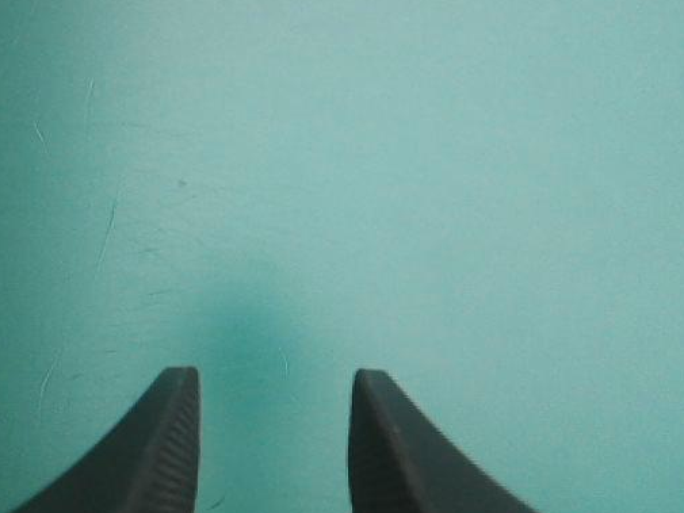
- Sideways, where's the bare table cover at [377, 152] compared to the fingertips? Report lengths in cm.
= 5.5 right
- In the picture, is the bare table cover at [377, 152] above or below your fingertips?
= above
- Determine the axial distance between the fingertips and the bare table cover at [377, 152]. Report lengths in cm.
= 23.4
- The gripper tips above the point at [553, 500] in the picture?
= yes
